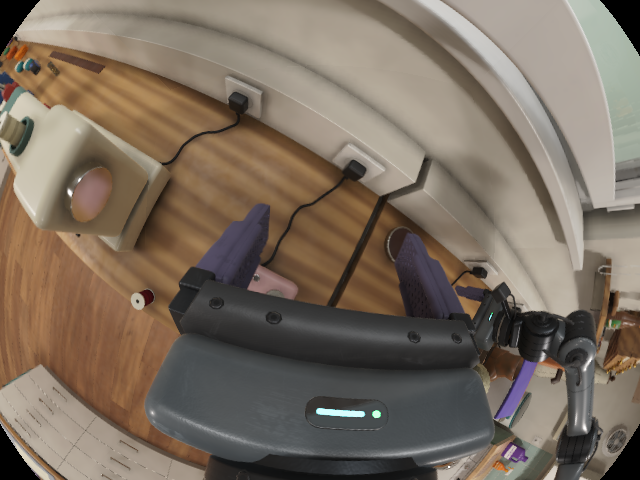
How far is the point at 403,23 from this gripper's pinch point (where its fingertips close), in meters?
0.293

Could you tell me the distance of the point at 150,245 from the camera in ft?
1.159

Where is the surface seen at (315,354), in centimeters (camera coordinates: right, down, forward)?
(-0.1, 2.9, 5.2)

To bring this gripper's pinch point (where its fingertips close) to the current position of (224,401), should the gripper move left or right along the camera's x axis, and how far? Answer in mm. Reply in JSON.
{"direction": "left", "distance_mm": 32}

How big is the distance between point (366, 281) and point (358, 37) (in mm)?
467

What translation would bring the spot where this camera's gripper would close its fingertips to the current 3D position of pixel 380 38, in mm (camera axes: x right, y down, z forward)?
(73, -280, 60)

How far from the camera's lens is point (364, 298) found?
479mm

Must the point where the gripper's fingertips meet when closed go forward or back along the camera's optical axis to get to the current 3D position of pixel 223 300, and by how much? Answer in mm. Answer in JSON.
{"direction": "back", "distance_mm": 93}

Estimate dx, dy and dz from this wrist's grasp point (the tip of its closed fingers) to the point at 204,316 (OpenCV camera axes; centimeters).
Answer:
(-4.4, 2.4, -9.9)

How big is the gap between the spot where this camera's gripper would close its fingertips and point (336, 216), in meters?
0.318

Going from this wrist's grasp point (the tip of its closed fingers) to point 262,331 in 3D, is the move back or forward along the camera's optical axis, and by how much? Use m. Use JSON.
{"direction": "back", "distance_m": 0.098}

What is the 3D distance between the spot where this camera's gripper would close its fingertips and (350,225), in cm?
32.8

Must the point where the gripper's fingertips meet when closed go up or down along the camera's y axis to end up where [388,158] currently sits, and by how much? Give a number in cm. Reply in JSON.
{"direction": "up", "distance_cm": 14.0}

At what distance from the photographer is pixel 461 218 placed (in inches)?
16.19

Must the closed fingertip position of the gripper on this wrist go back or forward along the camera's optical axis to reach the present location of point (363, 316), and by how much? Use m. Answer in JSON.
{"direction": "back", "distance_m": 0.088}

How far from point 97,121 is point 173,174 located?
0.321 meters

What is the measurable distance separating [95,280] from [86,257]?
3.759 ft

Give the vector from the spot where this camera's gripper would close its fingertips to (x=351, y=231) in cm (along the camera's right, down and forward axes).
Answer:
(5.6, -1.5, 32.2)

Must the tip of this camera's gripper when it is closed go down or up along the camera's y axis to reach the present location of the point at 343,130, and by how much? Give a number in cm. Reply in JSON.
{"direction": "up", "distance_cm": 18.1}

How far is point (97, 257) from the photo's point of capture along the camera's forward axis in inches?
12.16
